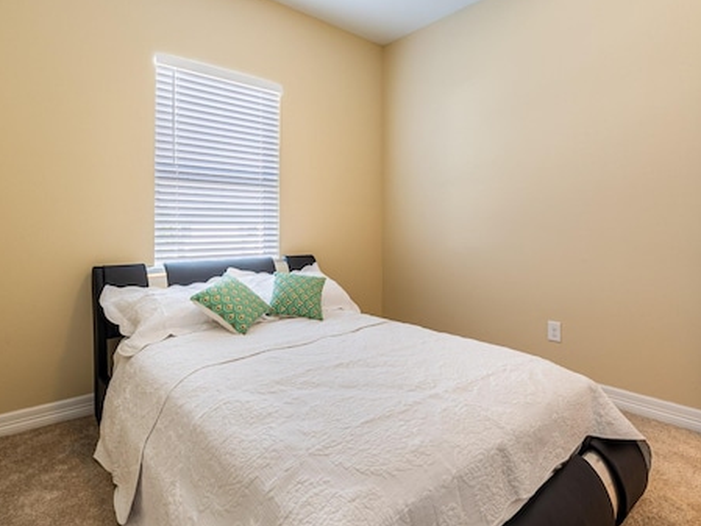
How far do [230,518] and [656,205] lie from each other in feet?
8.21

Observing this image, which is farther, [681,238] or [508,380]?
[681,238]

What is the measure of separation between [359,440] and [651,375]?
6.89 feet

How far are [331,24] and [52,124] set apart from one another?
86.2 inches

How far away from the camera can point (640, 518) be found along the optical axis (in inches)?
61.4

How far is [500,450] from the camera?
114cm

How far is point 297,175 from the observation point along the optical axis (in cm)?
319

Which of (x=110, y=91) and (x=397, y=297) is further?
(x=397, y=297)

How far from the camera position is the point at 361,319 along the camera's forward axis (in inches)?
91.7

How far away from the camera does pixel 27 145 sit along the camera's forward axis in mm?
2135

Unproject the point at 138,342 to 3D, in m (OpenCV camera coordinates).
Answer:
(-0.96, 0.35, 1.90)

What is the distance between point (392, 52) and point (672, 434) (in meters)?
3.38

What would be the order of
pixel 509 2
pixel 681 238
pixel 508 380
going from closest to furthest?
pixel 508 380 → pixel 681 238 → pixel 509 2

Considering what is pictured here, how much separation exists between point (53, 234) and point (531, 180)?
9.49 ft

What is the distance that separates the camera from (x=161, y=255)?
8.59ft

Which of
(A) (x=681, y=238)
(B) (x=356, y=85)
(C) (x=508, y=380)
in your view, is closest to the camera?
(C) (x=508, y=380)

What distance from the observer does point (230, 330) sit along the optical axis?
6.81 ft

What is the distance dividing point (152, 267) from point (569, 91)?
2815mm

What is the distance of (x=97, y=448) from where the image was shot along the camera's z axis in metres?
1.97

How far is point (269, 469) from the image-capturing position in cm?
101

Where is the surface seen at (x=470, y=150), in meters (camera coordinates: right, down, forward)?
(0.91, -0.86, 3.06)

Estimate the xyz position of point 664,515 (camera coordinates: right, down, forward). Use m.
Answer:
(1.16, 0.93, 1.58)

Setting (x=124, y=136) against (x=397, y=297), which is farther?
(x=397, y=297)
